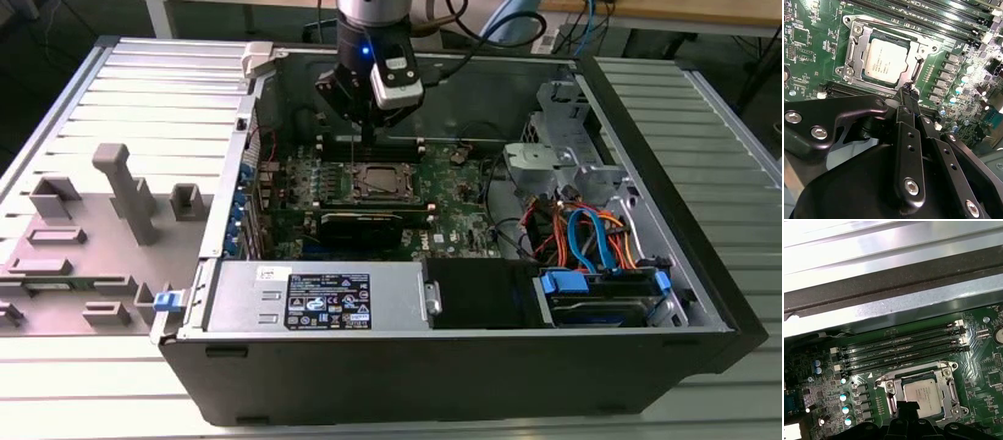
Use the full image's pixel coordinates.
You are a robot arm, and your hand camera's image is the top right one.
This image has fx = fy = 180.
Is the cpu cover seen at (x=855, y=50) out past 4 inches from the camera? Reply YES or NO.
YES
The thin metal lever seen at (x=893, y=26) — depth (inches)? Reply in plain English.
Close to 7.1 inches.
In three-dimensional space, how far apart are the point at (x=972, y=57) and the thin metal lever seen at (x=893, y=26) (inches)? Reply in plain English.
roughly 3.7 inches
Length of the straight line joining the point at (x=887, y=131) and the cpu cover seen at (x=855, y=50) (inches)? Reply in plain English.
About 4.4 inches apart.
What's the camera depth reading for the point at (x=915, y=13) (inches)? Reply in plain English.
I'd estimate 6.8 inches.
